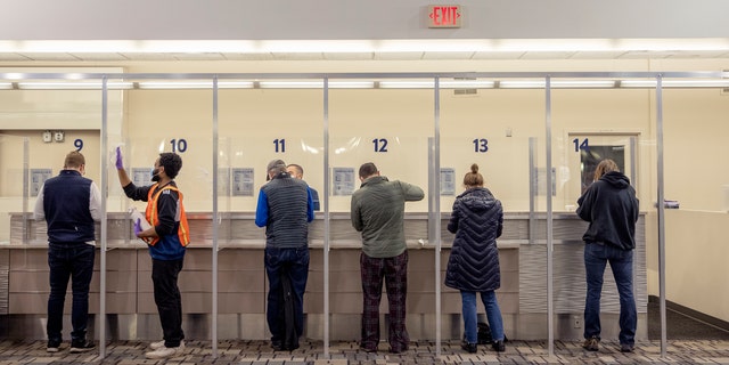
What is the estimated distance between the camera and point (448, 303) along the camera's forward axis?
15.4ft

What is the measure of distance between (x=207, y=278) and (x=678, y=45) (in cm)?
484

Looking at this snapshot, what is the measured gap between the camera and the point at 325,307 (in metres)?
4.38

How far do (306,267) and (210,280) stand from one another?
0.94 m

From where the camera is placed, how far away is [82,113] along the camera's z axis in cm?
668

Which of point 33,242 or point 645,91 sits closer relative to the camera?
point 33,242

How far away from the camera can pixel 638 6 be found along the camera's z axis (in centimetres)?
490

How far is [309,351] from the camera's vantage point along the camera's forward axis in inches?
174

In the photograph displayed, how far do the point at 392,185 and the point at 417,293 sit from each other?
105cm

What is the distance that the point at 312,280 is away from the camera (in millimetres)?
4723

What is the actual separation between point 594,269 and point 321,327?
7.68 feet

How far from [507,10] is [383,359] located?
3254 millimetres

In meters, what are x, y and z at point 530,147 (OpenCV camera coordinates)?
(1.49, -0.31, 4.84)

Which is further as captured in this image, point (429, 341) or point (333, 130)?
point (333, 130)

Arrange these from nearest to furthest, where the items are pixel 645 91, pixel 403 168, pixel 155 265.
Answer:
pixel 155 265 < pixel 403 168 < pixel 645 91

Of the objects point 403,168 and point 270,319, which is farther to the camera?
point 403,168

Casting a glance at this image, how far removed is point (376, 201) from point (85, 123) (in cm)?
435

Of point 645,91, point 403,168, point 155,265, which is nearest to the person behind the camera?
point 155,265

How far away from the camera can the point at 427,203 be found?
5.20 meters

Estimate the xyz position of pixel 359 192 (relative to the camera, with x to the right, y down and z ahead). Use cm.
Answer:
(-4, 8, 429)

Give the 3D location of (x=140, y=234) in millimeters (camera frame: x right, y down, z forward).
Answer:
(-1708, 395, 4105)

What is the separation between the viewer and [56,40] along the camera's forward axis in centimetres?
490

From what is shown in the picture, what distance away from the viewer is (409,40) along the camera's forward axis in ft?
16.2
